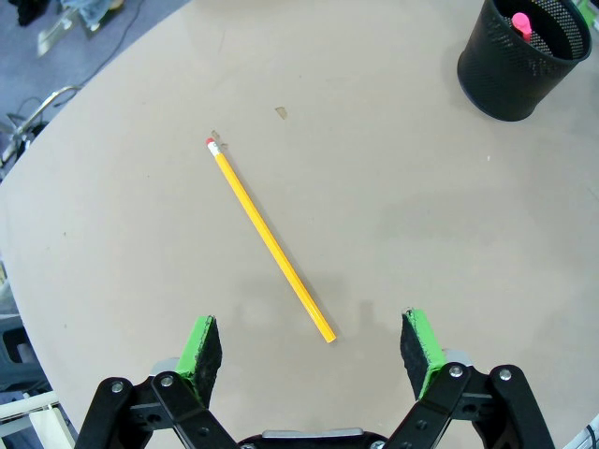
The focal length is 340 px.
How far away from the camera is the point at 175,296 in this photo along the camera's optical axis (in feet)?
0.86

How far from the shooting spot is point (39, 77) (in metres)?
1.47

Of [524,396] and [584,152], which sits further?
[584,152]

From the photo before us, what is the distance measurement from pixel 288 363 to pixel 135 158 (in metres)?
0.22

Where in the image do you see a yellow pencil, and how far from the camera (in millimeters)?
(267,241), 249 millimeters

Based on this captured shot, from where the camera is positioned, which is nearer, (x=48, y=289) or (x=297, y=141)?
(x=297, y=141)

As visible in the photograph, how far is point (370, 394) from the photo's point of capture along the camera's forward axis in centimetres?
23.1

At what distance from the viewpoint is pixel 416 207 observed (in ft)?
0.79

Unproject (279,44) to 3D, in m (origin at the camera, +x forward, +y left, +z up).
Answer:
(0.272, 0.018, 0.165)

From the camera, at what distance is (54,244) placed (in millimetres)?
290

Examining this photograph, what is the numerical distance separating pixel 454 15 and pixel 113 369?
460mm

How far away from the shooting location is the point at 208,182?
26.7 cm

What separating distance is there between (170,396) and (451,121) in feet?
0.85

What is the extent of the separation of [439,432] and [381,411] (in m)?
0.18

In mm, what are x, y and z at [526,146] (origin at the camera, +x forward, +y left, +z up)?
(230, -187, 68)

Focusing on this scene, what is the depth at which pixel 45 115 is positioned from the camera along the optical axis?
4.667 feet

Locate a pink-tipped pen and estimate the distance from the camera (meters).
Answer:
(521, 21), 0.136 meters

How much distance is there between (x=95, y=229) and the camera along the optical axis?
0.28 meters

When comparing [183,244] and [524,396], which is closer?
[524,396]
